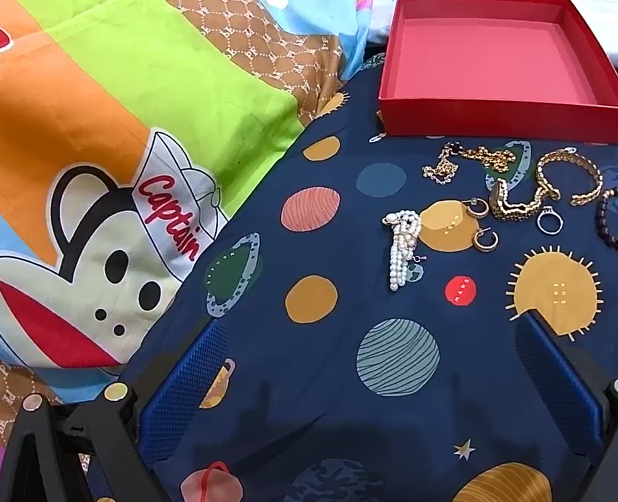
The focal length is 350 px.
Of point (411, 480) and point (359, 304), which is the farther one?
point (359, 304)

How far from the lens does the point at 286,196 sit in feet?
0.965

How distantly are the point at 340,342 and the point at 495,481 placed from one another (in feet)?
0.398

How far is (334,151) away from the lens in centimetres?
31.7

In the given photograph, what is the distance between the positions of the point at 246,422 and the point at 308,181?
19.8 centimetres

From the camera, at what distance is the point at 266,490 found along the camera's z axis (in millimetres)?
162

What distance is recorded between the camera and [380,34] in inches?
16.29

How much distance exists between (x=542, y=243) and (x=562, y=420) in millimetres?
171

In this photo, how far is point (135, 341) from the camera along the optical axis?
0.248 m

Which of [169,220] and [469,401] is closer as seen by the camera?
[469,401]

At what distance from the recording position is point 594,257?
7.13 inches

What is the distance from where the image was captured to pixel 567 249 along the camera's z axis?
0.193 metres

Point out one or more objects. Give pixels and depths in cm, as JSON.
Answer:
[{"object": "empty red box", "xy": [505, 70], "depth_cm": 30.5}]

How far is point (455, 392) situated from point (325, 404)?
7.2cm

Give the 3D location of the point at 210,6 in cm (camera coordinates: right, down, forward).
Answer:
(-12.3, -26.5, 31.5)

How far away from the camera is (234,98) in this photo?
29.6 cm

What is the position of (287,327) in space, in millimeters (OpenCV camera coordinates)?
(-14, 49, 221)
